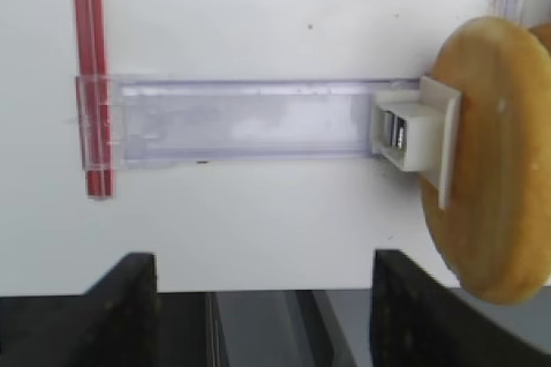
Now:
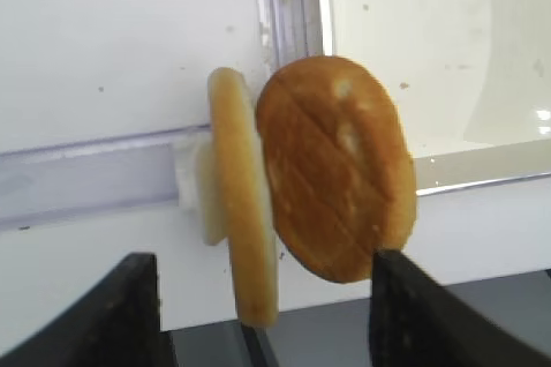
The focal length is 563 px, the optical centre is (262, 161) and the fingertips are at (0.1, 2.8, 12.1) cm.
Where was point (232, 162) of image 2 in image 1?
[547, 120]
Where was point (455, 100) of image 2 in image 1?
out of view
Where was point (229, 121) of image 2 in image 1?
[540, 75]
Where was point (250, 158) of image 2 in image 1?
out of view
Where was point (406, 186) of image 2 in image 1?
out of view
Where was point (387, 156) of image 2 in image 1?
out of view
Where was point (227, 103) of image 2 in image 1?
[532, 54]
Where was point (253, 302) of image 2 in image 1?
[525, 277]
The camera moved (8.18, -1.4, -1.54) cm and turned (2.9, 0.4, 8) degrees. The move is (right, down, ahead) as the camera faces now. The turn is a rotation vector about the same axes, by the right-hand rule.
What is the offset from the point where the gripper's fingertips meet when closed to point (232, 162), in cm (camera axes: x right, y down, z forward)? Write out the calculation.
Same point in image 1: (547, 120)
Lens distortion: small
Without the rotation = (547, 120) rotated by (-2.9, -0.4, -8) degrees = (534, 110)
Disparity in x = 534 - 232 = 302 px
Pixels from centre = 534 - 262 = 272 px
Depth = (focal length * move right - pixels from centre * move ahead) / disparity = (563 * 8.18 - 272 * (-1.54)) / 302 = (4605.34 - (-418.88)) / 302 = 5024.22 / 302 = 16.6 cm
Right of the camera = (x - centre x) * depth / focal length = (232 - 262) * 16.6 / 563 = -0.9 cm
Down from the camera = (y - centre y) * depth / focal length = (162 - 161) * 16.6 / 563 = 0.0 cm
Offset = (right, down, depth) - fingertips = (-0.9, 0.0, 16.6) - (0.1, 2.8, 12.1) = (-1.0, -2.8, 4.5) cm
Is that point where the fingertips would close? no
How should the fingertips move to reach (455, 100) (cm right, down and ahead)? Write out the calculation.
Same point in image 1: out of view, so can't triangulate
Depth ≈ 26.8 cm
Right of the camera = (x - centre x) * depth / focal length = (455 - 262) * 26.8 / 563 = 9.2 cm
Down from the camera = (y - centre y) * depth / focal length = (100 - 161) * 26.8 / 563 = -2.9 cm
Offset = (right, down, depth) - fingertips = (9.2, -2.9, 26.8) - (0.1, 2.8, 12.1) = (9.1, -5.7, 14.7) cm
Is that point where the fingertips would close? no
